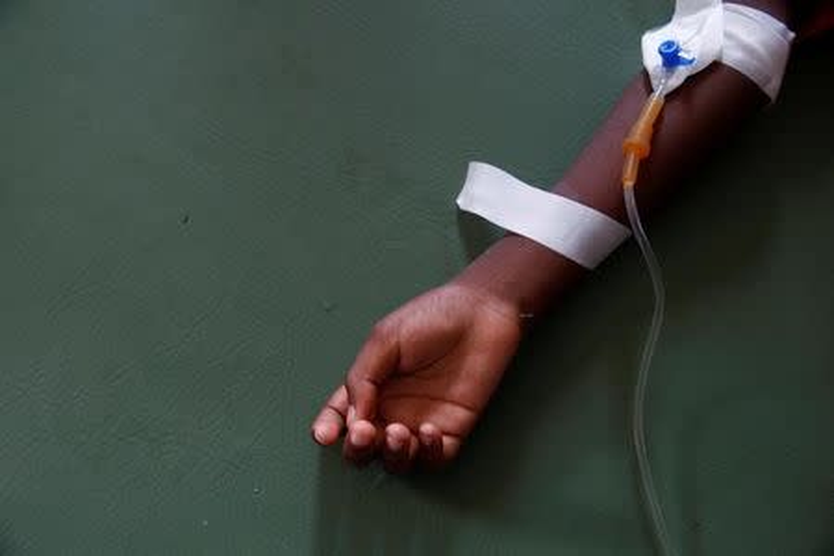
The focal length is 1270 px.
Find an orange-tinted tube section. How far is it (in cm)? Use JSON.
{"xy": [640, 139], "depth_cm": 67.2}
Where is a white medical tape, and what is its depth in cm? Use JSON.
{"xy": [542, 215], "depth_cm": 69.7}
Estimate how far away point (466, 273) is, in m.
0.703
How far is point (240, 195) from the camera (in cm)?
72.7
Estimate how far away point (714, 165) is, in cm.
71.9
